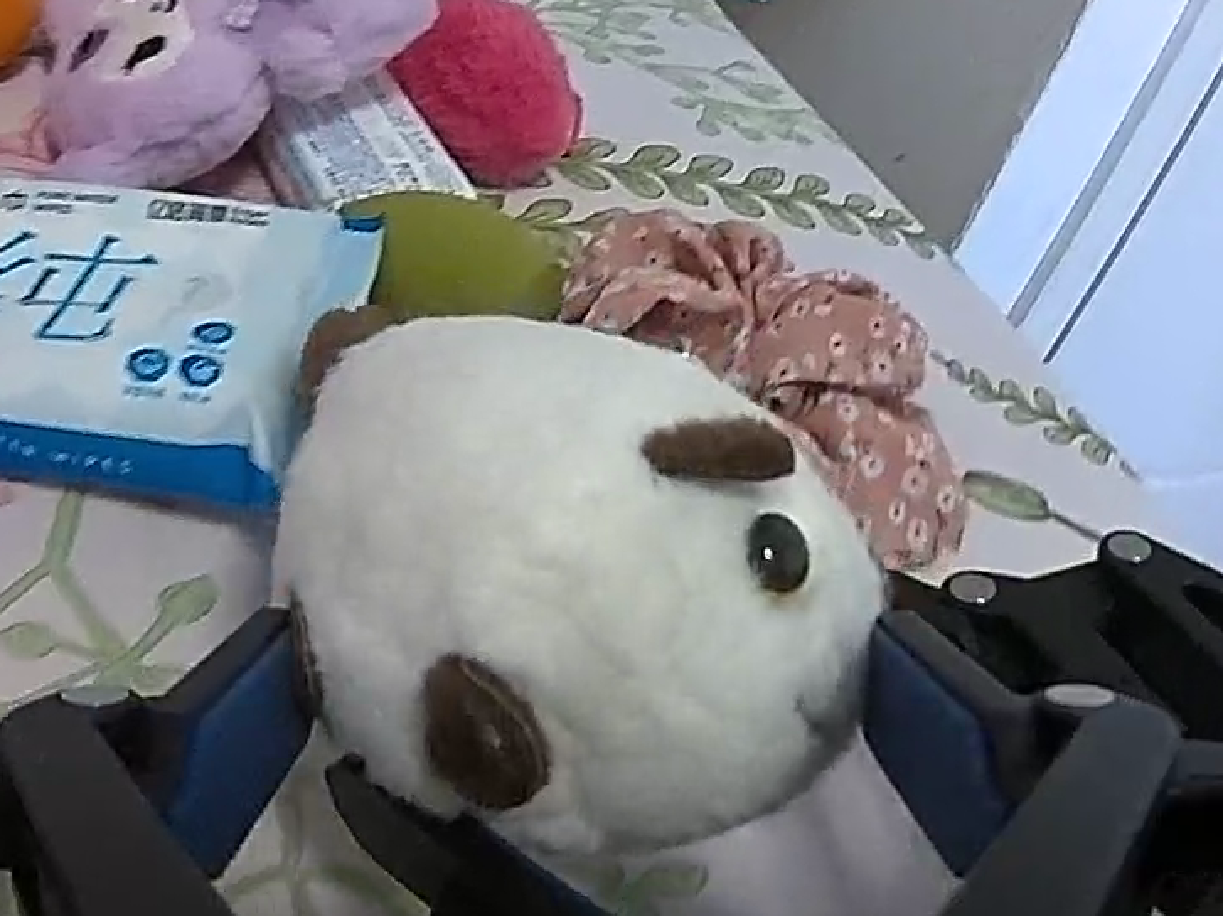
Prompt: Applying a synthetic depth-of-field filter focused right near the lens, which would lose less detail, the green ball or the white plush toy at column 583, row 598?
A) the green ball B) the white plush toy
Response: B)

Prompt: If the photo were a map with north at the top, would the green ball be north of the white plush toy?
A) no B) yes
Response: B)

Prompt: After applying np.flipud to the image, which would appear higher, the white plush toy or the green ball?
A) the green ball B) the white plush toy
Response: B)

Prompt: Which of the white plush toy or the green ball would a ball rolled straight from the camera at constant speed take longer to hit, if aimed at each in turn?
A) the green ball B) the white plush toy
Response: A)

